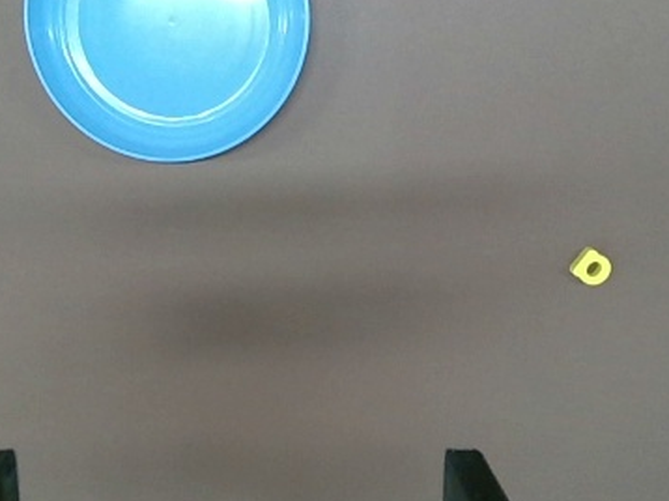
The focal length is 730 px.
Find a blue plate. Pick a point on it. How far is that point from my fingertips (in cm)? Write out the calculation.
Where the fingertips would meet: pixel (233, 465), depth ≈ 16.4 cm
Blue plate: pixel (167, 10), depth ≈ 51.7 cm
Forward = object depth - fingertip depth = 51.7 - 16.4 = 35.3 cm
Right of the fingertips ≈ -6.9 cm
Down from the fingertips ≈ -19.1 cm
Straight-line distance = sqrt(forward^2 + right^2 + down^2) = sqrt(35.3^2 + (-6.9)^2 + (-19.1)^2) = 40.7 cm
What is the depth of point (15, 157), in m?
0.546
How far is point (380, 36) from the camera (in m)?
0.523
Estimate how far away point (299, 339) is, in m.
0.568
